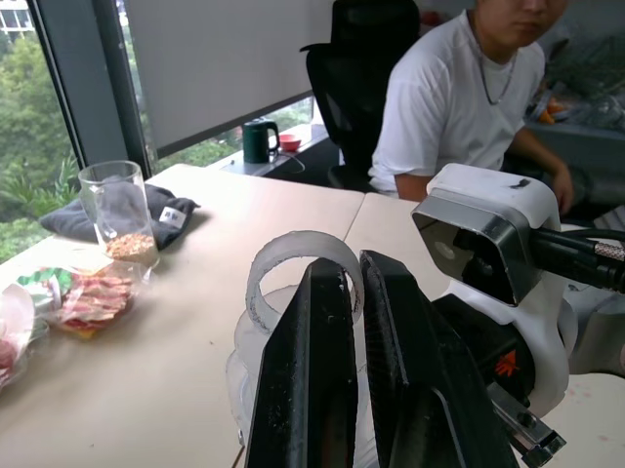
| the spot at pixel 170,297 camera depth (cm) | 43 |
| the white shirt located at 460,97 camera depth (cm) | 85 |
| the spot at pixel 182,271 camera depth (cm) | 47 |
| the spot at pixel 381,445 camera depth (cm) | 7 |
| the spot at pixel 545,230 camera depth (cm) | 13 |
